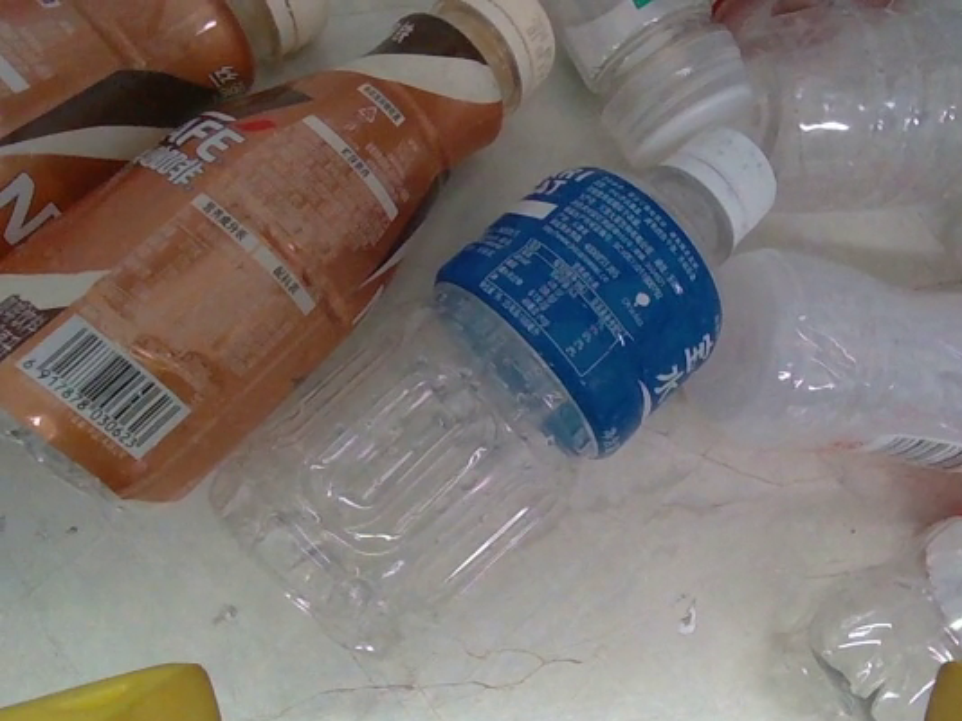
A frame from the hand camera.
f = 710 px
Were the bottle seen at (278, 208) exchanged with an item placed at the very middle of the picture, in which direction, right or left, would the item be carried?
Left
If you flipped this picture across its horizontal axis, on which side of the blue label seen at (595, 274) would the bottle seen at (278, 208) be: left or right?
Left
